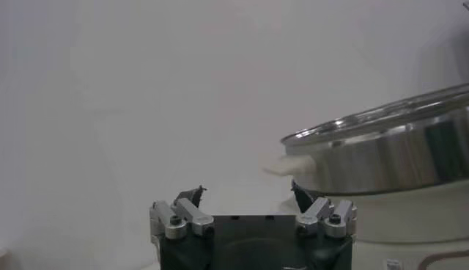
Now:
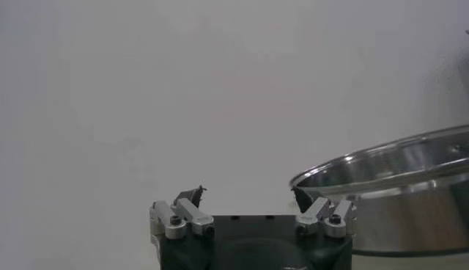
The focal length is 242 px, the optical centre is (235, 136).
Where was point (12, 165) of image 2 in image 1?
[10, 127]
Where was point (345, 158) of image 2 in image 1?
[335, 122]
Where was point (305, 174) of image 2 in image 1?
[296, 136]
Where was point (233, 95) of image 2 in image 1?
[229, 63]
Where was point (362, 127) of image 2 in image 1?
[355, 98]
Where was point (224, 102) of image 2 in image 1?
[220, 69]
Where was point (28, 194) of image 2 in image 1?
[28, 156]
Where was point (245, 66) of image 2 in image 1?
[241, 33]
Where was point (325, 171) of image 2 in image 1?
[316, 133]
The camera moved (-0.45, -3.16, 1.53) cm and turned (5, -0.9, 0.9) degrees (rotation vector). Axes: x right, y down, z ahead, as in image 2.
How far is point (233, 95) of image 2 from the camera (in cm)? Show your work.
In image 1: (229, 63)
Lens distortion: small
Without the rotation = (229, 63) rotated by (-5, 0.9, -0.9) degrees = (232, 86)
Shift in y = 86 - 95 = -9 px, too small to triangulate
Depth ≈ 66.7 cm
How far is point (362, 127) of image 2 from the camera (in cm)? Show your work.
In image 1: (355, 98)
Lens distortion: small
Without the rotation = (355, 98) rotated by (-5, 0.9, -0.9) degrees = (358, 117)
Shift in y = 117 - 127 = -10 px
Pixels from centre = 117 - 136 = -19 px
Depth = (focal length · move down - pixels from centre · move ahead) / shift = (242 · (-3.16) - (-19) · 1.53) / (-10) = (-764.72 - (-29.07)) / (-10) = -735.65 / (-10) = 73.6 cm
